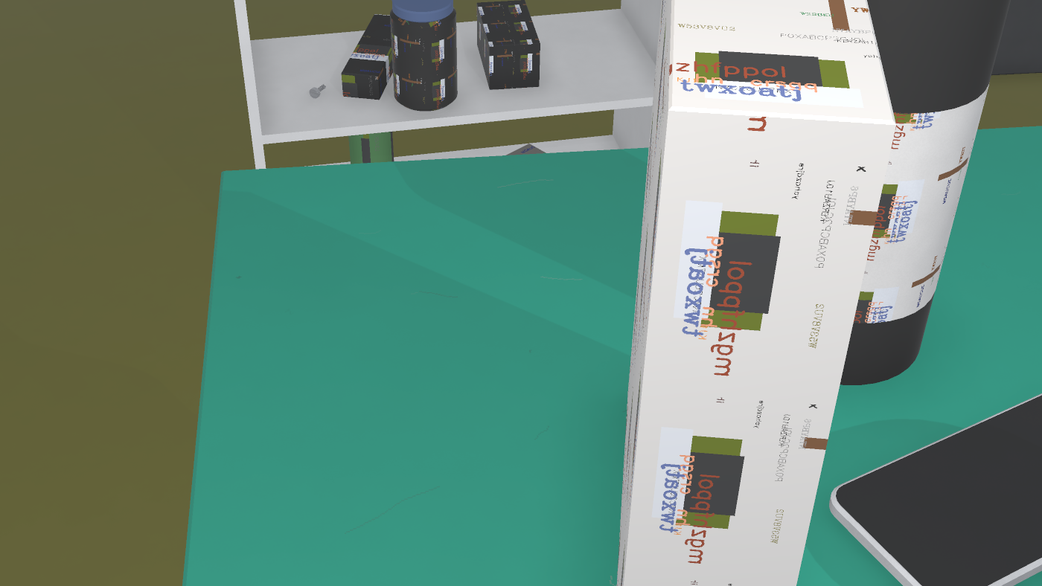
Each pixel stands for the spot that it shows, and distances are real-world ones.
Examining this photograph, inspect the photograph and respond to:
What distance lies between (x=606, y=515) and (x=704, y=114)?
307 millimetres

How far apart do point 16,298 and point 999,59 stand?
1.69m

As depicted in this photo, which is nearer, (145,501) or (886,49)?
(886,49)

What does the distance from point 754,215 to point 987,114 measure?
6.861ft

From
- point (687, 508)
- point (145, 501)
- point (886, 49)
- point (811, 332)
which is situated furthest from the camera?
point (145, 501)

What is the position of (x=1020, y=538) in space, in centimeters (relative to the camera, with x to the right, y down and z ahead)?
(21.5, 10.5, 57.2)

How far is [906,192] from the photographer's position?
590 mm

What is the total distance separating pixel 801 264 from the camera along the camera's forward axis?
34.1 cm

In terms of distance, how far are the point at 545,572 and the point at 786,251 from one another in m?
0.27

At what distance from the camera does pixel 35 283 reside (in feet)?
6.11

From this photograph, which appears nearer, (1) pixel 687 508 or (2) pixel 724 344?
(2) pixel 724 344

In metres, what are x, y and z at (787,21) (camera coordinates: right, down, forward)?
(0.071, -0.072, 0.354)

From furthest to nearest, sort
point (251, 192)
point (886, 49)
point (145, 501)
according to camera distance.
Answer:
point (145, 501) > point (251, 192) > point (886, 49)

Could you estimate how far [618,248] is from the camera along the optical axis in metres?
0.75

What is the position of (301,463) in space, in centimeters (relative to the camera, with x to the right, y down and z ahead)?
(-10.1, 7.9, 61.2)

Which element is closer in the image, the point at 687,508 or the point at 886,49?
the point at 687,508

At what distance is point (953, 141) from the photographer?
1.907ft

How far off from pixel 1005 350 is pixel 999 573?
0.16 meters

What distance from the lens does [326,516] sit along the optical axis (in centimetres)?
58.7

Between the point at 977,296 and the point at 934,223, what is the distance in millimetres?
128

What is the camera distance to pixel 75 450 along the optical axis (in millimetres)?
1606

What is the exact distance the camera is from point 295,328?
2.261 ft

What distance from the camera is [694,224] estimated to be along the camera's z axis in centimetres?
33.7
